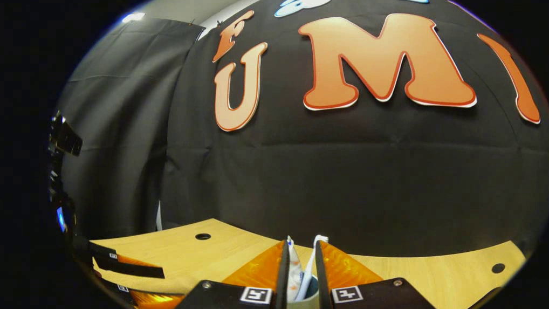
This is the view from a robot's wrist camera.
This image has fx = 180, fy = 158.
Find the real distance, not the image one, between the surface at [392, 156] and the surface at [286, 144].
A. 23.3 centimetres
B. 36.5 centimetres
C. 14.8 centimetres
A
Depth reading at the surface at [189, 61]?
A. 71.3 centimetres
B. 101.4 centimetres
A
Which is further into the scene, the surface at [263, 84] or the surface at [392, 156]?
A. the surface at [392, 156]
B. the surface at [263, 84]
B
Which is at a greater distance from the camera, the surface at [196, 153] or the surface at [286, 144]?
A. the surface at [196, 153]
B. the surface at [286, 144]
A
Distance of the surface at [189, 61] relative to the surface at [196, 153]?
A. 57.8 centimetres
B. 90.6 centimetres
A
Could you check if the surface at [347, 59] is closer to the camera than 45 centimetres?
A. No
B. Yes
B
